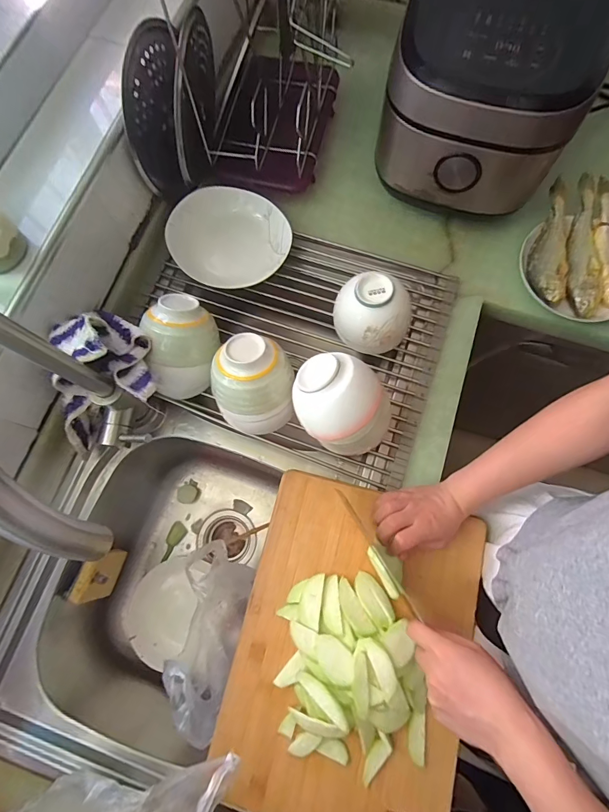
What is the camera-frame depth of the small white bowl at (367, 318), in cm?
55.1
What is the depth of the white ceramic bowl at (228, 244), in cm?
60.1
